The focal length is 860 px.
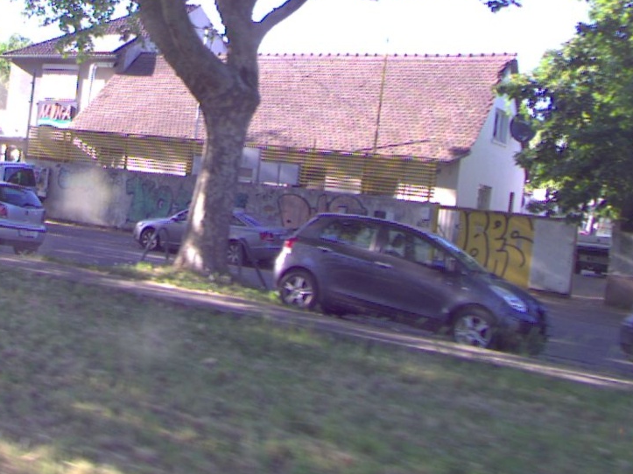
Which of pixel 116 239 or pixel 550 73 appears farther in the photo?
pixel 116 239

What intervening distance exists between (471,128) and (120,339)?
67.5ft

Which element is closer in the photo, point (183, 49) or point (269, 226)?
point (183, 49)

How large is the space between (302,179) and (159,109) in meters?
8.82

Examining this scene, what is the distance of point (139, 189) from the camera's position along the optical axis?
2870 cm

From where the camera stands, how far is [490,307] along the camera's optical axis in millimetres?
11260

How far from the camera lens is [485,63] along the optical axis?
94.6ft

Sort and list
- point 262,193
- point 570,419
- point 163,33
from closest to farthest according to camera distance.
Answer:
point 570,419, point 163,33, point 262,193

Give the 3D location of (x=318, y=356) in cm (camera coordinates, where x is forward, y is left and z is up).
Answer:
(776, 0, -101)

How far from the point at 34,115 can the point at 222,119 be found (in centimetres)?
2643

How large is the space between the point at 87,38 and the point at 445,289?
17.3 metres

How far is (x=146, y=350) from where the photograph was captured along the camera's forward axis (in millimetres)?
7184

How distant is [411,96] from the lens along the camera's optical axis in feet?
94.1

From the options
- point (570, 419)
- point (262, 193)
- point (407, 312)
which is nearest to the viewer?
point (570, 419)

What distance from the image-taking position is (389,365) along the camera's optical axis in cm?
761

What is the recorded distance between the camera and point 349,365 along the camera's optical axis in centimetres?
748

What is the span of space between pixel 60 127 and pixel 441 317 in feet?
93.5

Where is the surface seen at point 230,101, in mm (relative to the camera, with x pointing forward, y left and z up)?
(13565, 1373, 2073)

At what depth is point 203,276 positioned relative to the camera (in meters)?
13.3

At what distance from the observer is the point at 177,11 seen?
1246cm

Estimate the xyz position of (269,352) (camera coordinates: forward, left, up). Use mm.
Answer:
(7814, 442, -990)

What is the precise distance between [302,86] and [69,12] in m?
10.3
